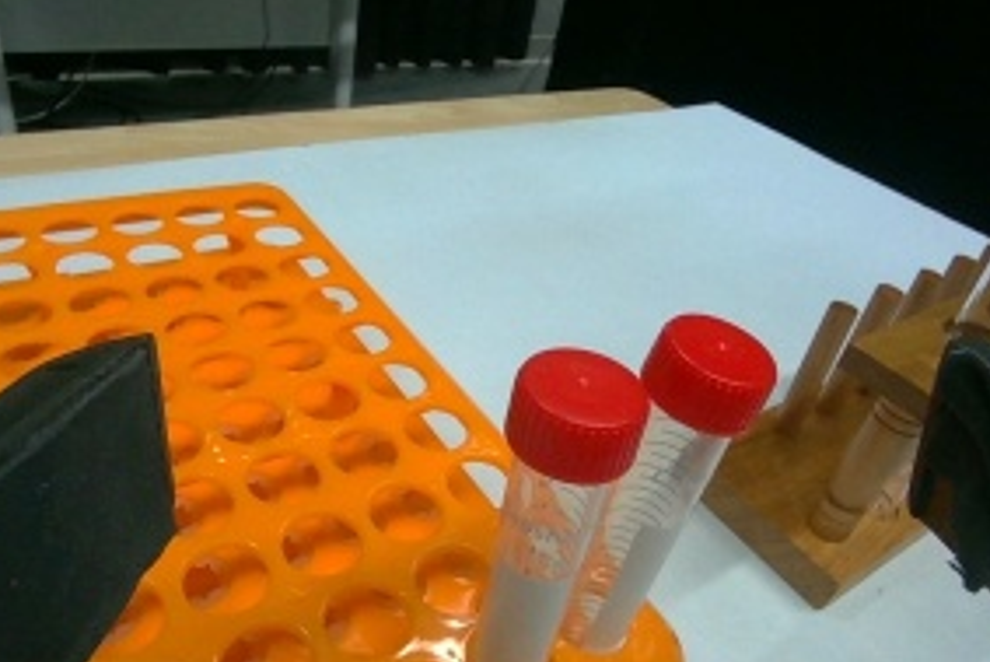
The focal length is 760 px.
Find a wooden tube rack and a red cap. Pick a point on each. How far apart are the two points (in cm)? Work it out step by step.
Wooden tube rack: pixel (872, 362), depth ~ 21.0 cm
Red cap: pixel (578, 401), depth ~ 10.9 cm
Offset in the image plane ~ 9.7 cm
Depth offset = 21.0 - 10.9 = 10.1 cm
Straight-line distance = sqrt(offset in the image plane**2 + depth offset**2) = sqrt(9.7**2 + 10.1**2) = 14.0 cm
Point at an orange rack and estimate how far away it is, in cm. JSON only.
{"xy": [285, 642], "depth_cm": 15.7}
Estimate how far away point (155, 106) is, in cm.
192.2
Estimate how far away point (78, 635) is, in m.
0.07
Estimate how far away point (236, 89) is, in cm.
208.6
